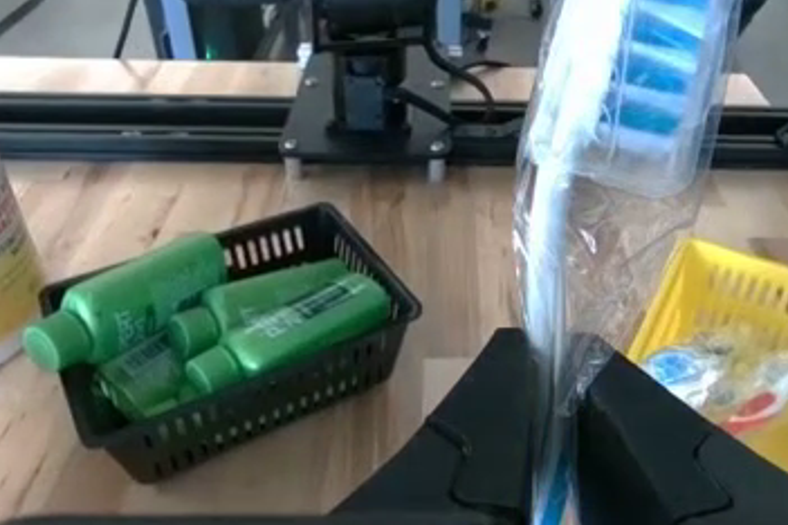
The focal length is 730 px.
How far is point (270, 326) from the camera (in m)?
0.34
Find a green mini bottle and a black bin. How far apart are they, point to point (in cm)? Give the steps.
Green mini bottle: pixel (120, 306), depth ≈ 32.2 cm
Black bin: pixel (158, 445), depth ≈ 31.0 cm
Offset across the image ≈ 6.3 cm
Depth offset = 32.2 − 31.0 = 1.2 cm
Distance = √(offset across the image² + depth offset²) = √(6.3² + 1.2²) = 6.4 cm
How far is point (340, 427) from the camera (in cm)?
36.1
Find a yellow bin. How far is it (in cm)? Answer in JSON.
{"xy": [728, 288], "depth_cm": 39.9}
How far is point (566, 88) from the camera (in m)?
0.10
